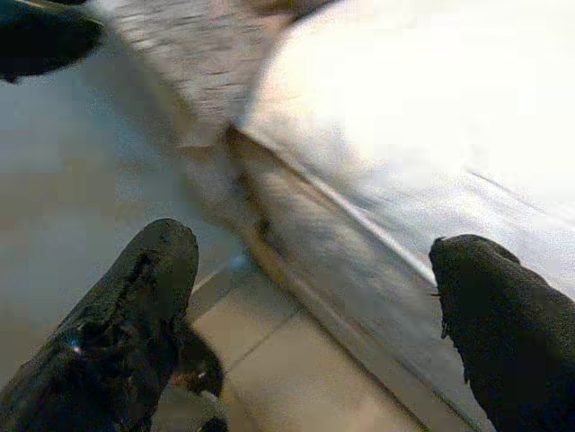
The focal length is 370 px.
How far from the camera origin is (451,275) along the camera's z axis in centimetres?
9.4

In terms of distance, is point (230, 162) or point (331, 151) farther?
point (230, 162)

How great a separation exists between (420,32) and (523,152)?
7.00 inches

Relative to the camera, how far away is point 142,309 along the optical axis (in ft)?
0.22

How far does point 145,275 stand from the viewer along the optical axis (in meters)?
0.07

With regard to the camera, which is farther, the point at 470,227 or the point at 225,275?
the point at 225,275

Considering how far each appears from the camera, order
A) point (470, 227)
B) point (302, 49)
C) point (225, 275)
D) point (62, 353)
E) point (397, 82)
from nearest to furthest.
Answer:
point (62, 353), point (470, 227), point (397, 82), point (302, 49), point (225, 275)

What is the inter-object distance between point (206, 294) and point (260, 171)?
21.13 inches

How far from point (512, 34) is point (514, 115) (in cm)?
10.2

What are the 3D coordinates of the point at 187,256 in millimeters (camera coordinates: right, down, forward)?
(-25, 11, 90)

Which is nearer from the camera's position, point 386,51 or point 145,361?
point 145,361

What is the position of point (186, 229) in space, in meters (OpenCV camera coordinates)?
(-0.027, 0.004, 0.100)

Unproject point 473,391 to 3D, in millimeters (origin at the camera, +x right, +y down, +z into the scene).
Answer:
(41, 39, 82)

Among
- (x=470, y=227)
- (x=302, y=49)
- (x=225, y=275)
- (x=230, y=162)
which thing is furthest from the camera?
(x=225, y=275)

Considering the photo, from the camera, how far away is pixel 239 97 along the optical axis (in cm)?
40.5

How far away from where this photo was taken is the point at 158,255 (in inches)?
3.14

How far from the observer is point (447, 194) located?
260mm

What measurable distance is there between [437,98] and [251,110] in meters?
0.20

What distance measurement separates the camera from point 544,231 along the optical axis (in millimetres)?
219

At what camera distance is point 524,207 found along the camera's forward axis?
0.750ft

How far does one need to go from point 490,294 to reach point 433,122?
0.24m

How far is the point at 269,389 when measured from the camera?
31.39 inches

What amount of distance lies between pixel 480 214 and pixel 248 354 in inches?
27.99
